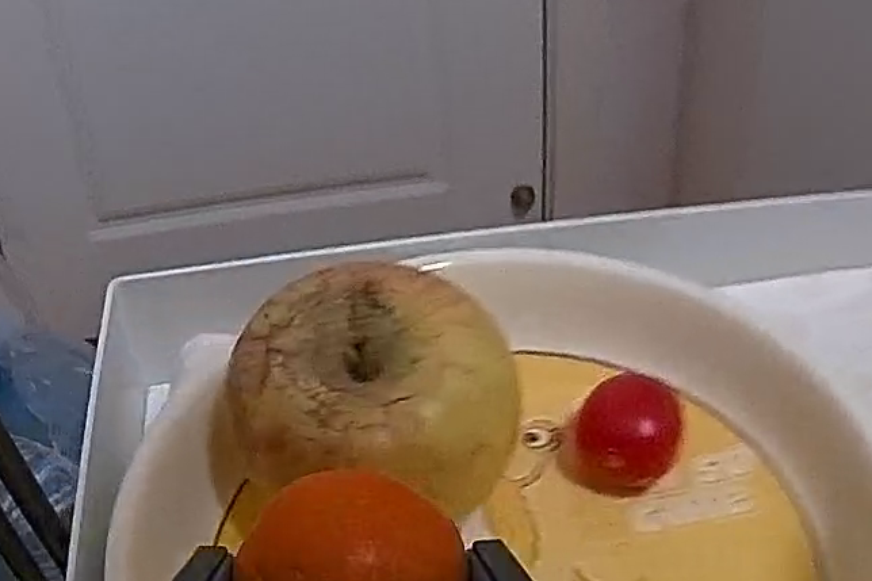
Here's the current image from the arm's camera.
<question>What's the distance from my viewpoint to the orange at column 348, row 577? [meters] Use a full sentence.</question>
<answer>Along the camera's viewing axis, the orange at column 348, row 577 is 0.132 m out.</answer>
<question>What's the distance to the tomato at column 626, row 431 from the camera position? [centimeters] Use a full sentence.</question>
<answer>From the lens, the tomato at column 626, row 431 is about 26.0 cm away.</answer>
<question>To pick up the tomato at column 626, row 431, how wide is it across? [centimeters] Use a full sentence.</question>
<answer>Side to side, the width of the tomato at column 626, row 431 is about 3.0 cm.</answer>
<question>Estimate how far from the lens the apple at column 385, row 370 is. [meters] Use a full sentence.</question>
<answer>The apple at column 385, row 370 is at a depth of 0.231 m.</answer>
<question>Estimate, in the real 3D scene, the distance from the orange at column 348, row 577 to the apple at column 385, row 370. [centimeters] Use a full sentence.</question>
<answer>Measured in 3D, the distance from the orange at column 348, row 577 to the apple at column 385, row 370 is 10.3 cm.</answer>
